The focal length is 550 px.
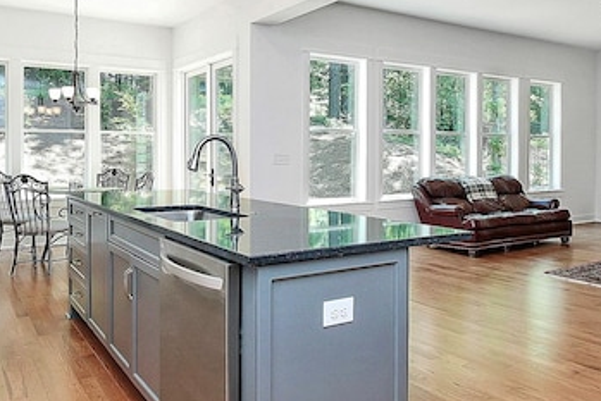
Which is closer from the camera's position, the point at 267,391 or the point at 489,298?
the point at 267,391

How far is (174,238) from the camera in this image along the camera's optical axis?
2.01 metres

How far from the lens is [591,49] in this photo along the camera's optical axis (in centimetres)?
940

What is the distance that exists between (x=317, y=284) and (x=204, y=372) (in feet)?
1.64

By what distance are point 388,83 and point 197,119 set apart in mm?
2598

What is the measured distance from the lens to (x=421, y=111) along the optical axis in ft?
25.0

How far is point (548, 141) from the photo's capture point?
30.3 feet

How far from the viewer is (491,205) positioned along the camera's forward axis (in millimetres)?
7216

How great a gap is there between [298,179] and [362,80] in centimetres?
164

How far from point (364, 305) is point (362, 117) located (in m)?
5.33

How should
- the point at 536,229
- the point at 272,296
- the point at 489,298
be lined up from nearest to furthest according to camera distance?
the point at 272,296, the point at 489,298, the point at 536,229

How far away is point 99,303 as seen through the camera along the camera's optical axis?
317 centimetres

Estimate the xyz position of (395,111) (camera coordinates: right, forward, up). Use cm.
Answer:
(125, 738, 121)

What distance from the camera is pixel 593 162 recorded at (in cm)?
973

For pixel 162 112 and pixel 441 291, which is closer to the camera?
pixel 441 291

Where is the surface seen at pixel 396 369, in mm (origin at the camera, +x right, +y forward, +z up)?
(328, 1976, -576)

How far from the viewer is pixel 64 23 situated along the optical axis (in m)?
6.68

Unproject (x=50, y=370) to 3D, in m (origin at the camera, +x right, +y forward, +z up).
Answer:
(-1.36, 2.99, -0.92)

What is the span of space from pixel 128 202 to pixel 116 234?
43 cm

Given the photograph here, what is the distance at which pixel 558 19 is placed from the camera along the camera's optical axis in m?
7.33

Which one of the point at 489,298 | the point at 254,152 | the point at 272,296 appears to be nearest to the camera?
the point at 272,296

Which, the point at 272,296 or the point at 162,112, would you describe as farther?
the point at 162,112

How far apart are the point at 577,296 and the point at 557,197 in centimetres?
496
